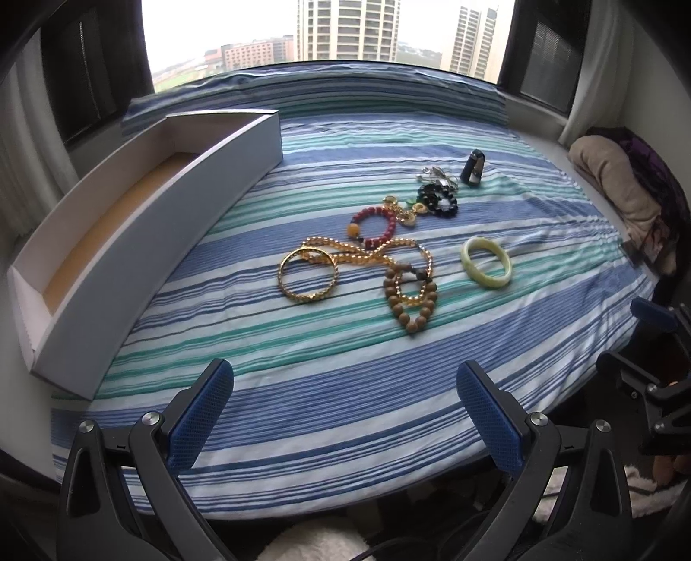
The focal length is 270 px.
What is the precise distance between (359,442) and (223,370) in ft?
0.50

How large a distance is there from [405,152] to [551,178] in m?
0.44

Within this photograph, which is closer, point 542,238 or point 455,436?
point 455,436

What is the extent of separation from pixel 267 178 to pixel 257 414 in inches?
14.14

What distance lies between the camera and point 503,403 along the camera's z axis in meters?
0.07

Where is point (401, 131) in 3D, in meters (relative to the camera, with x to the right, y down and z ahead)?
(0.139, -0.364, 0.544)

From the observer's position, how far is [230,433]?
0.643ft

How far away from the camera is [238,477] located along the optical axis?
0.567 feet

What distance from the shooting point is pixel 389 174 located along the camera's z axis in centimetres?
42.5

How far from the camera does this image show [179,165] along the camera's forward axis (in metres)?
0.45

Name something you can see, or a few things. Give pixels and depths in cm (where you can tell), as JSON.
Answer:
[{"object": "pale green bangle", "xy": [487, 261]}, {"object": "black bead bracelet", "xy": [437, 201]}, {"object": "long white box", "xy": [143, 242], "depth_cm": 23.0}, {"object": "wooden bead bracelet", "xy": [410, 299]}, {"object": "gold bangle", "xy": [308, 275]}, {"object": "red bead bracelet", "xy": [372, 225]}]

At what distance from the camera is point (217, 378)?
9.8 centimetres

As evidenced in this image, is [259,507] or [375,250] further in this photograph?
[375,250]

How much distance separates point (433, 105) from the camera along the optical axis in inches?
25.10

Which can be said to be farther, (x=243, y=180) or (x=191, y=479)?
(x=243, y=180)

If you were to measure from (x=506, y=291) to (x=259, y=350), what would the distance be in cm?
30.1

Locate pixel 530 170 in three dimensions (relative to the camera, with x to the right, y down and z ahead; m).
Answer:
(0.488, -0.299, 0.518)

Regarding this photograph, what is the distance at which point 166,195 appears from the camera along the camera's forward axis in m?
0.24
